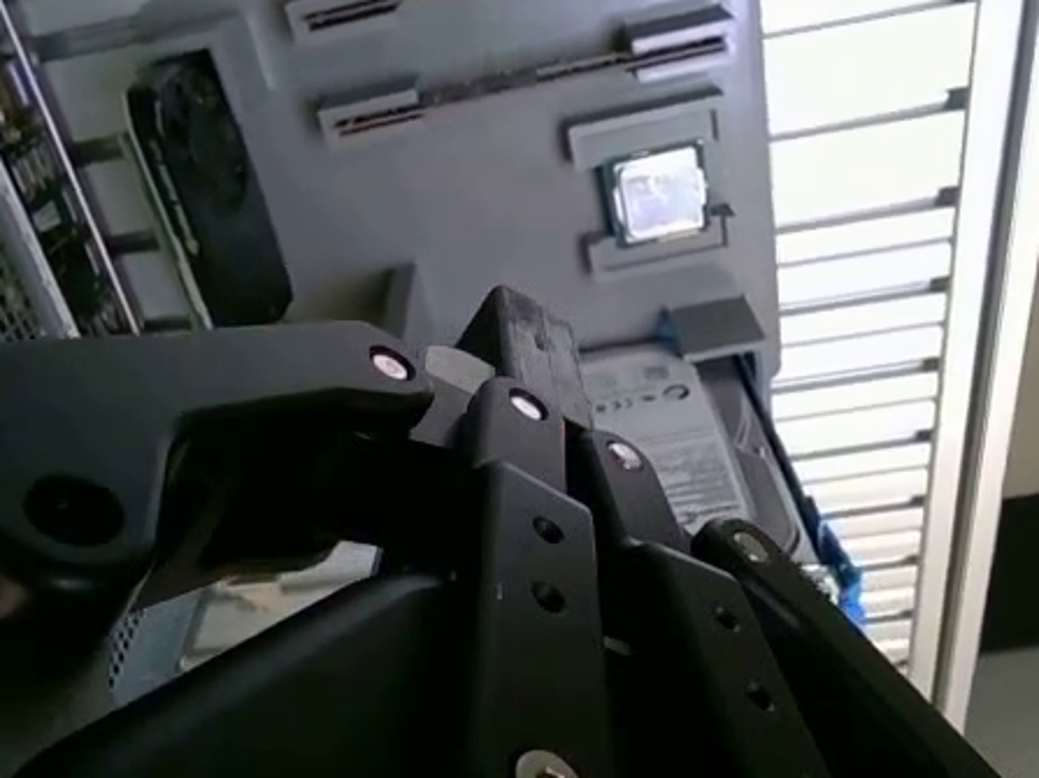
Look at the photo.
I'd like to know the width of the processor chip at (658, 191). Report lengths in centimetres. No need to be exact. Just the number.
3
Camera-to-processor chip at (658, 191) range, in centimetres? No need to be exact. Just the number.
34
